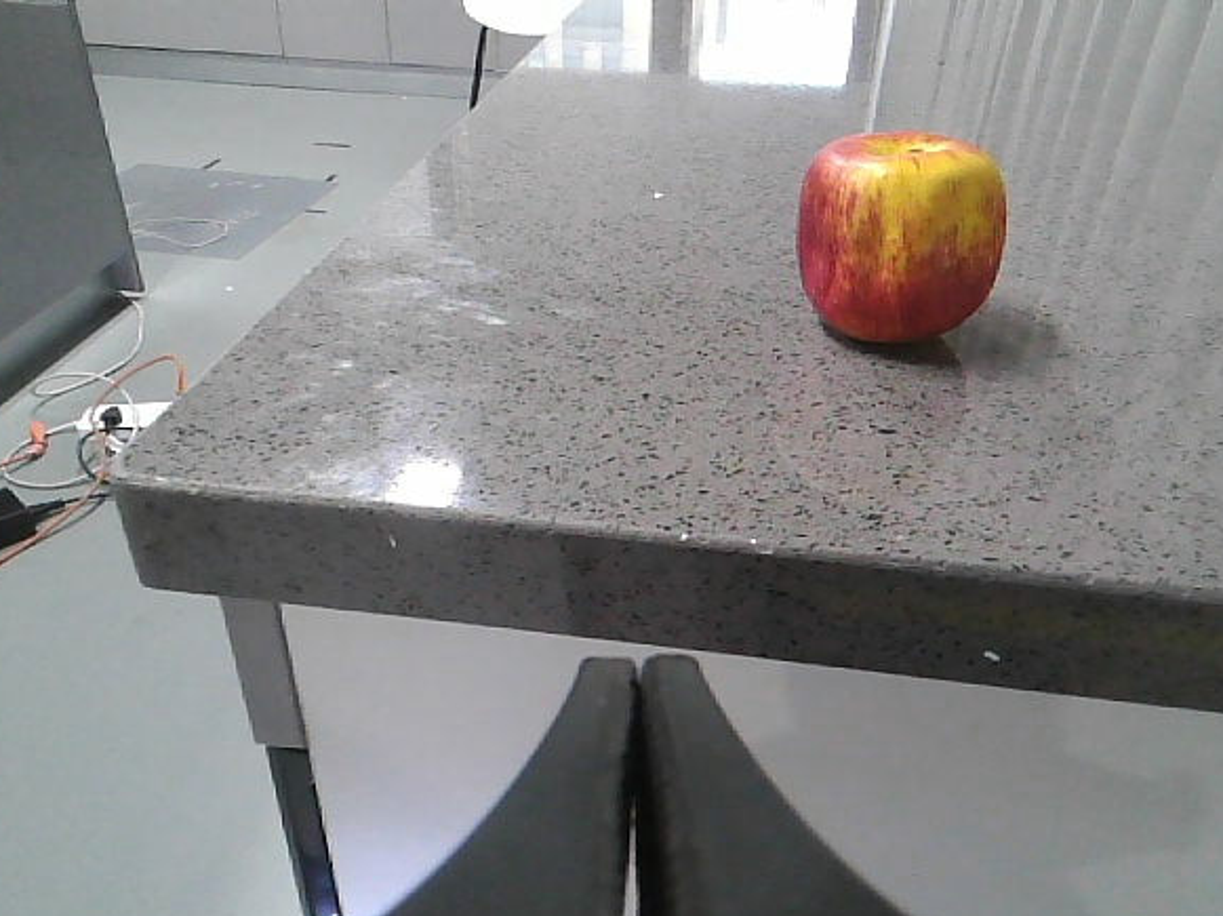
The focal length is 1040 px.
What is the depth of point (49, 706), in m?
1.350
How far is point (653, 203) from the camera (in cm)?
49.6
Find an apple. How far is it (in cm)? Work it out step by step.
Pixel: (899, 207)
Endpoints: (901, 131), (901, 342)
Apparent span = 342 - 131 = 211 px
True span ≈ 7.5 cm
Depth = focal length × true span / apparent span = 1040 × 7.5 / 211 = 37.0 cm
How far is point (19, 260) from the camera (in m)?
1.990
